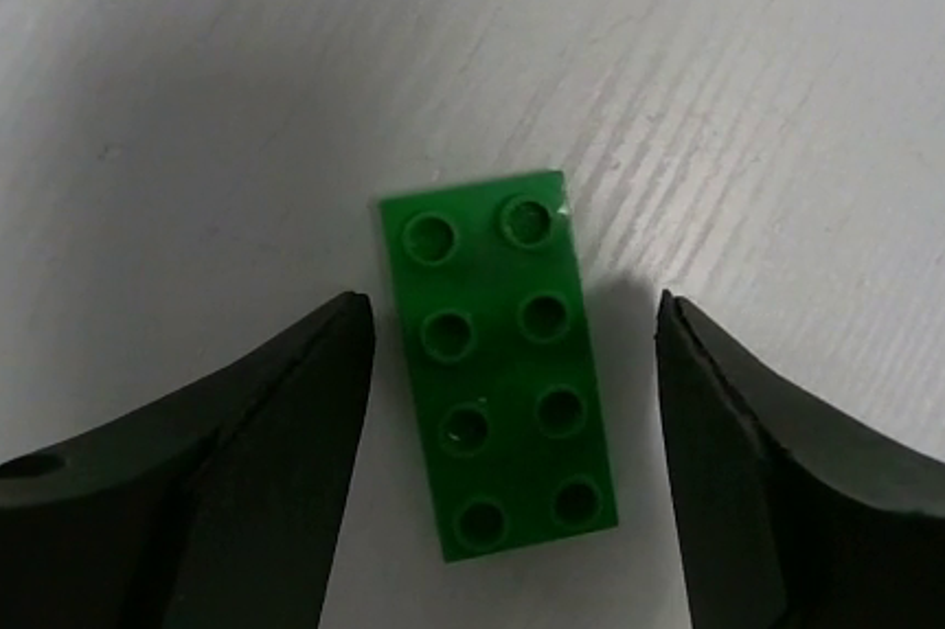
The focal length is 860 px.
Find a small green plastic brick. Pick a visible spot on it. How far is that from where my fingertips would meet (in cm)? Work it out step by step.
Where the fingertips would meet: at (512, 316), depth ≈ 14.9 cm
Small green plastic brick: at (487, 290), depth ≈ 14.4 cm
Forward = object depth − fingertip depth = 14.4 − 14.9 = -0.5 cm
Right of the fingertips ≈ -0.4 cm
Down from the fingertips ≈ -0.5 cm
Total distance = √(forward² + right² + down²) = √((-0.5)² + (-0.4)² + (-0.5)²) = 0.8 cm
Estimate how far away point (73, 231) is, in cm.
14.4
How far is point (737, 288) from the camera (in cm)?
15.9
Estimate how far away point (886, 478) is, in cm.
7.3
